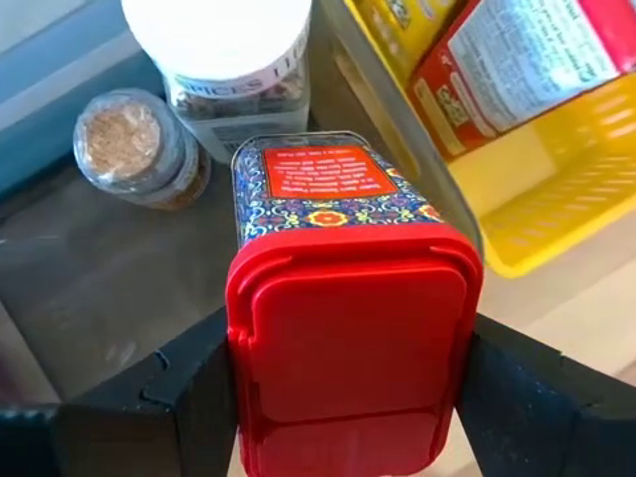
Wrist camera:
Operator: How far apart, point to point, are the red-lidded spice tin located at x=337, y=265 and the grey tray located at x=77, y=292? In cm, please.
Robot: 17.7
Operator: How far apart, point to point, are the surface at x=274, y=319 and the surface at x=137, y=139? In cm, please.
Robot: 10.0
Operator: How far apart, point to point, are the surface at x=64, y=129 and the surface at x=260, y=273? In cm, please.
Robot: 16.0
Operator: How far apart, point to point, are the surface at x=147, y=200 and the surface at x=221, y=78? In cm, please.
Robot: 8.6
Operator: What's nearer the camera in this picture, the red-lidded spice tin located at x=337, y=265 or the grey tray located at x=77, y=292?
Robot: red-lidded spice tin
Operator: What's the range from the camera to the surface at x=21, y=216? In cm, please.
Robot: 20.1
Operator: Say which is more distant from the camera: the surface at x=137, y=139 or the surface at x=64, y=129.
Robot: surface at x=64, y=129
Operator: Which one is deeper in the image, the surface at x=147, y=200 or the surface at x=274, y=319?
Robot: surface at x=147, y=200
